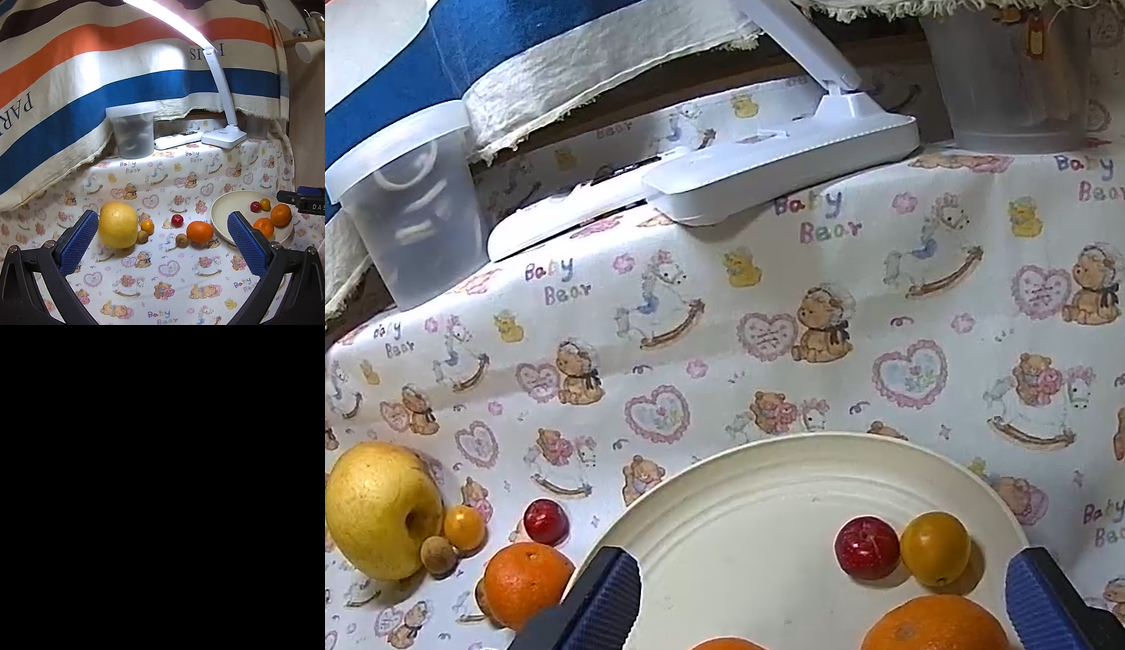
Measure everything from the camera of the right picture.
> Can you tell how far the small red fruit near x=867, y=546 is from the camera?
The camera is 20.2 cm from the small red fruit near x=867, y=546.
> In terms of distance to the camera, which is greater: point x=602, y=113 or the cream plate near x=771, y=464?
Point x=602, y=113 lies farther out.
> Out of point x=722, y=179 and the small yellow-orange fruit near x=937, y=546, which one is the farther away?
Farther: point x=722, y=179
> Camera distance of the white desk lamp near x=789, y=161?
23.3 cm from the camera.
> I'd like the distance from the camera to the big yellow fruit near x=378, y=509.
That's 27.1 cm.
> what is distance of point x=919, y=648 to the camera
About 13.1 cm.
